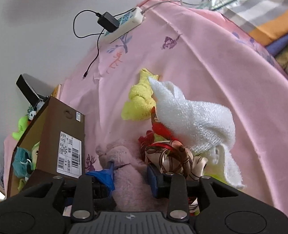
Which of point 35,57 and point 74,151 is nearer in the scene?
point 74,151

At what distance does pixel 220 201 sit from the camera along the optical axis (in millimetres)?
60

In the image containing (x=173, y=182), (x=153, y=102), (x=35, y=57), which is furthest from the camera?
(x=35, y=57)

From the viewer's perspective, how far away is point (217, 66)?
9.21 inches

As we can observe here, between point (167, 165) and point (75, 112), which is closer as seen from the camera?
point (167, 165)

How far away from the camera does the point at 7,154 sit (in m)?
0.729

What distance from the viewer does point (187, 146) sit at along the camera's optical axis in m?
0.150

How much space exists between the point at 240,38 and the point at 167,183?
1.339 feet

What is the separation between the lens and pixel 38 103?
2.225 feet

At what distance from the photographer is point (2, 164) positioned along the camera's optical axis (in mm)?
793

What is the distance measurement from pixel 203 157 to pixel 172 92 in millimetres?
83

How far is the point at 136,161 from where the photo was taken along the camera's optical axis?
135 mm

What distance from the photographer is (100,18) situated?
455 mm

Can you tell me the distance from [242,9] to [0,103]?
1.150 metres

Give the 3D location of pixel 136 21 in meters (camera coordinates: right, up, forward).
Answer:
(-0.019, 0.306, 0.463)

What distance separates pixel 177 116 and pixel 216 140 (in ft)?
0.149

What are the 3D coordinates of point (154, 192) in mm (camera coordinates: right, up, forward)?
(7, -46, 94)
